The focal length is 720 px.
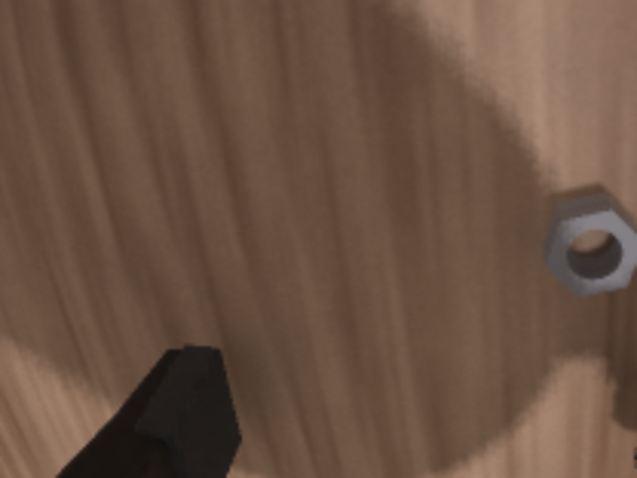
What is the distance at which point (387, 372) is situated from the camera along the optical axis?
0.122 m

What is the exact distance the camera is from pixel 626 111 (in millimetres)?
92

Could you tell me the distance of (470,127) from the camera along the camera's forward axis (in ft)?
0.325

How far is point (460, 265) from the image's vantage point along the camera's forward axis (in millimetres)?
109

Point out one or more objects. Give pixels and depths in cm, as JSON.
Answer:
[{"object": "nut", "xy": [601, 265], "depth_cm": 10.0}]
